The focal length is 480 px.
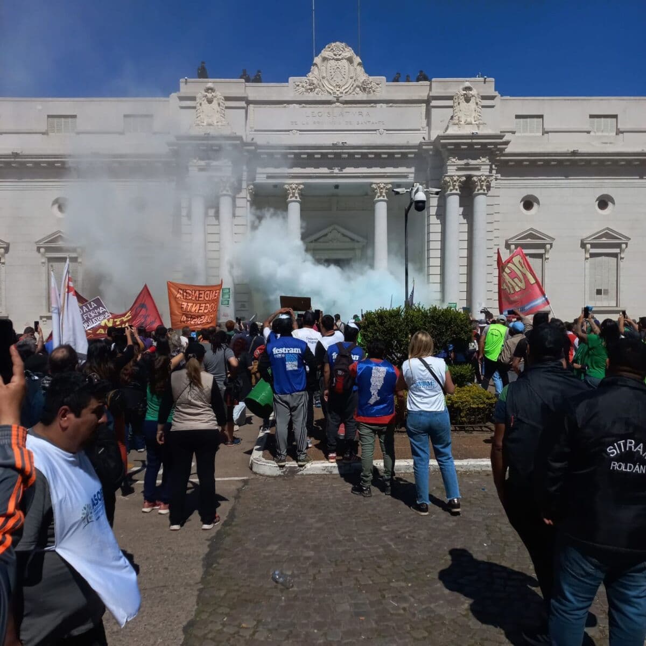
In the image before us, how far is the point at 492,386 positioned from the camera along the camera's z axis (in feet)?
41.1

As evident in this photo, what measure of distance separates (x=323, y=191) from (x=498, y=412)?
71.1ft

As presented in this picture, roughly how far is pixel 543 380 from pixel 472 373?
6.74 meters

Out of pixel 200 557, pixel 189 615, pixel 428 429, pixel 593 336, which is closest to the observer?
pixel 189 615

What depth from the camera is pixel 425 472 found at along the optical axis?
4.61 m

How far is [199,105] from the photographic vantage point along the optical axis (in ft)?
69.4

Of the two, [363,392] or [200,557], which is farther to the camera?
[363,392]

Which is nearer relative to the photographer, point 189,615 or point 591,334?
point 189,615

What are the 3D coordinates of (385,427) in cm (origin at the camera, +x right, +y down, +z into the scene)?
(67, 112, 512)

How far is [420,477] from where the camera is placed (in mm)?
4637

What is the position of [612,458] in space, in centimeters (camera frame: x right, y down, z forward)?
(127, 60, 210)

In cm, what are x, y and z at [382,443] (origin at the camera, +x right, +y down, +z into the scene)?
(65, 132, 523)

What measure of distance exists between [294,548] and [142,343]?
5.55m

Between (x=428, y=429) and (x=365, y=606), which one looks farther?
(x=428, y=429)

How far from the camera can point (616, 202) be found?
23.4 metres

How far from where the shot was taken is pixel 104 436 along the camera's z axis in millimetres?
2766

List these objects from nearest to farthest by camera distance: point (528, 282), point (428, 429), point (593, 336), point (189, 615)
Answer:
point (189, 615) → point (428, 429) → point (593, 336) → point (528, 282)

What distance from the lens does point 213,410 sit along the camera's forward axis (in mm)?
4605

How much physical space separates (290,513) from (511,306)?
886 cm

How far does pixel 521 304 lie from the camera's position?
11531 mm

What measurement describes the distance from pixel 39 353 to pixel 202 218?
58.4 feet

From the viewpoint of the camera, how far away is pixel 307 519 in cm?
457

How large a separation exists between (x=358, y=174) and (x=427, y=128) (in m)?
3.86
